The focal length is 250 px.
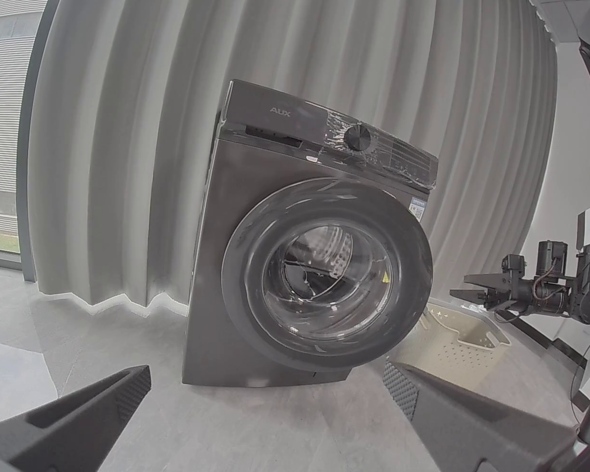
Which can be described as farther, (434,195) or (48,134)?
(434,195)

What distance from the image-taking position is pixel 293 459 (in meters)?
0.527

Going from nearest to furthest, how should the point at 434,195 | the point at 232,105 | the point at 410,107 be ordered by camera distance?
1. the point at 232,105
2. the point at 410,107
3. the point at 434,195

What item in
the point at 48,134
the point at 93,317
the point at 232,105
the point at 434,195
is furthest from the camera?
the point at 434,195

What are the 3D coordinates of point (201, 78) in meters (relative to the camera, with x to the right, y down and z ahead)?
(-0.308, -0.550, 0.732)

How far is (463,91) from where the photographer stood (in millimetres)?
1115

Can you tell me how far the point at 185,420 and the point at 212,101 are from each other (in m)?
0.996

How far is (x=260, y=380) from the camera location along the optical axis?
2.350 feet

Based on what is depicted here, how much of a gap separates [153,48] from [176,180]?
47.9 centimetres

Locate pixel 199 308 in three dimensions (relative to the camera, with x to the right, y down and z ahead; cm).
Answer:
(-23.0, 17.7, 56.1)

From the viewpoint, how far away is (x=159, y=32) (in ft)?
1.977

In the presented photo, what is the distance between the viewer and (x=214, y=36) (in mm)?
678

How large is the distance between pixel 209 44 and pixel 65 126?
0.573 metres

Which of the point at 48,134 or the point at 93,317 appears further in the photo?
the point at 93,317

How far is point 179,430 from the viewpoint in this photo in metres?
0.503

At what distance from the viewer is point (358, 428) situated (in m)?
0.674

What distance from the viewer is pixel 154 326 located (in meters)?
0.843

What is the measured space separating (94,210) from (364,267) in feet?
2.952

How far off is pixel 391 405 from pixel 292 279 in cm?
65.4

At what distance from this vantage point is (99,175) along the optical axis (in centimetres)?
66.8

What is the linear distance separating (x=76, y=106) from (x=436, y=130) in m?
1.542

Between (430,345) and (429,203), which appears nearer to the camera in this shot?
(430,345)

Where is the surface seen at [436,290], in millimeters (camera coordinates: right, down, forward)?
(984, 367, 1591)
